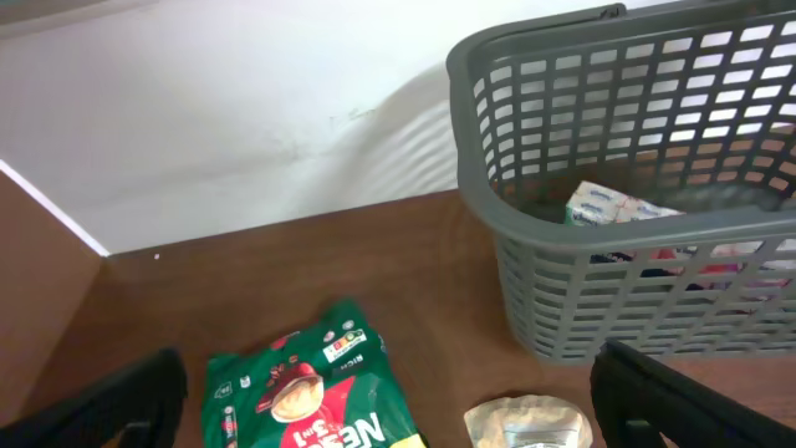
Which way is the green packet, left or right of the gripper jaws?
Going by the photo, left.
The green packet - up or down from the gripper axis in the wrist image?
It has to go down to point at the green packet.
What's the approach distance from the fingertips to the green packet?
Close to 214 mm.
